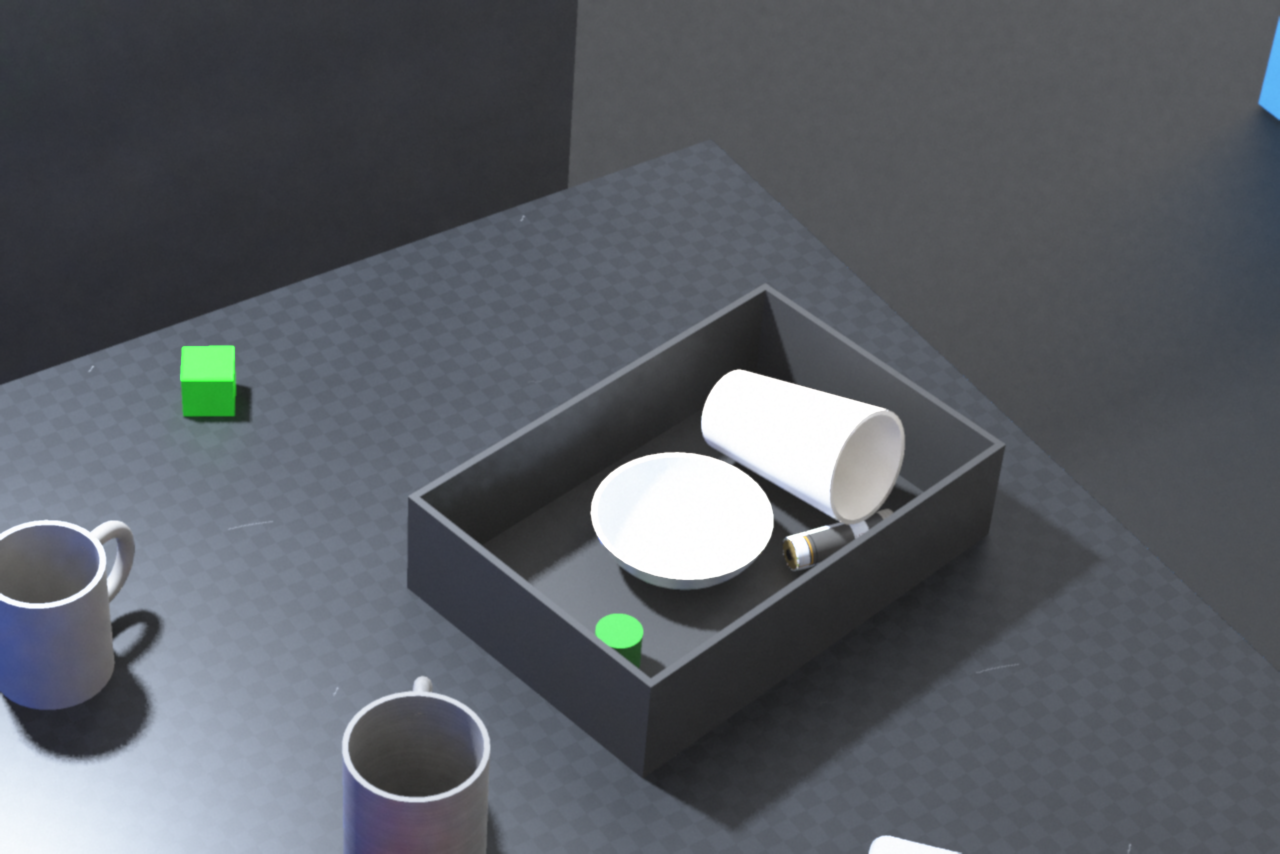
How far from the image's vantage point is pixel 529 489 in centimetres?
178.9

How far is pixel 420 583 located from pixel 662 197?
426 millimetres

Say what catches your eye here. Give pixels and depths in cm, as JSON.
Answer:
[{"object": "mug", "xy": [66, 632], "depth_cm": 163.2}, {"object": "cup", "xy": [807, 442], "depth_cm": 175.9}]

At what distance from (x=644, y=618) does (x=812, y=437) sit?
0.15 meters

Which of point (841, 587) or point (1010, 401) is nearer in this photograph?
point (841, 587)

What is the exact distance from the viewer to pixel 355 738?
1558mm

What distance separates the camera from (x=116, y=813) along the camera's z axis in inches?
63.58

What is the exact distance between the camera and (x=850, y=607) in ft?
5.69

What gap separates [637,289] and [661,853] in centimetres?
48.6

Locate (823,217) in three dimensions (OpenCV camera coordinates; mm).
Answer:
(210, -240, 3385)

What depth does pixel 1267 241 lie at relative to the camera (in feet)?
11.16

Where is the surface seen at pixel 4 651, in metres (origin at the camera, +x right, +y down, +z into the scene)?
(-0.354, 0.125, 1.646)

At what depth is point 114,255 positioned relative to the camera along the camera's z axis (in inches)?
83.69

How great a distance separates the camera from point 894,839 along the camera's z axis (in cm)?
161.9

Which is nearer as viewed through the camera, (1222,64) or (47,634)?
(47,634)

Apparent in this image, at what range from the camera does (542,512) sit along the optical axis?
1.81 m

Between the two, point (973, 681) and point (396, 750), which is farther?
point (973, 681)

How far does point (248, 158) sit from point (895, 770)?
2.446 ft
